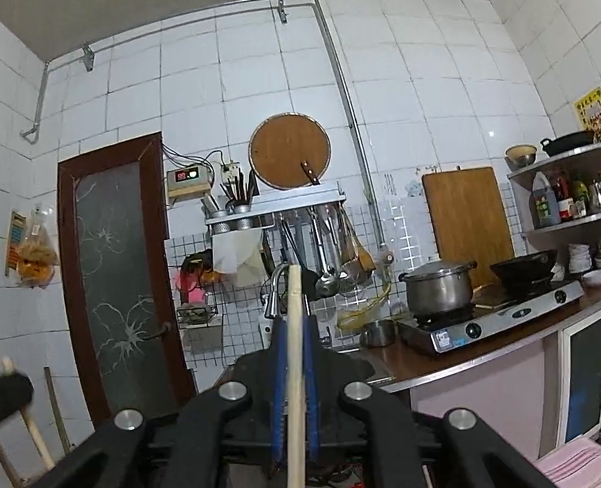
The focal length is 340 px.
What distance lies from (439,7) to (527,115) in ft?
2.952

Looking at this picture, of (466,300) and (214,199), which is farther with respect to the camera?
(214,199)

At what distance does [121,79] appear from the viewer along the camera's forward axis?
1.532 metres

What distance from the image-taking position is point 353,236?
1.418 metres

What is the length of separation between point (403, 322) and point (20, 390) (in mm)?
1275

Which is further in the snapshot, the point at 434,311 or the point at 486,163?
the point at 486,163

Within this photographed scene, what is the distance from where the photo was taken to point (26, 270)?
1285 mm

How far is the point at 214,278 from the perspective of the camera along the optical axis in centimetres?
135.6

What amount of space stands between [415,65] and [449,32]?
0.442 meters

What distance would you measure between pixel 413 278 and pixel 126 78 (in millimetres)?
1750

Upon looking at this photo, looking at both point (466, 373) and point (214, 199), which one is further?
point (214, 199)

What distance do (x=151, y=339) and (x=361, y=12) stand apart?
6.863 ft

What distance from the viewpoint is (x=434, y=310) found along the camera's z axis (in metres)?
1.059

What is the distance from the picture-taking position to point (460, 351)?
0.934m

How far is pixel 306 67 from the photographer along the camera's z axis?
1.564 metres

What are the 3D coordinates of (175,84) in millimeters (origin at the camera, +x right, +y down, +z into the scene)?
(-649, -830, 1532)

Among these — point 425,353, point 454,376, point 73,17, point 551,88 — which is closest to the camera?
point 454,376

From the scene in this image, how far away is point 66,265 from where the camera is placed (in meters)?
1.428

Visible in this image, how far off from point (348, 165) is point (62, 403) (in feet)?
6.374

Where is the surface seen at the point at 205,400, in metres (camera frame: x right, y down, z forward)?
(-0.022, 0.037, 0.072)

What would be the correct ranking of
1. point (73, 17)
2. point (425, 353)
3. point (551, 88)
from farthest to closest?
1. point (551, 88)
2. point (73, 17)
3. point (425, 353)

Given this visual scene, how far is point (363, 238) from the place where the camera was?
1.446m

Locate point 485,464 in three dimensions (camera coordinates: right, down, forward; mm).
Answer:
(38, 46, 51)
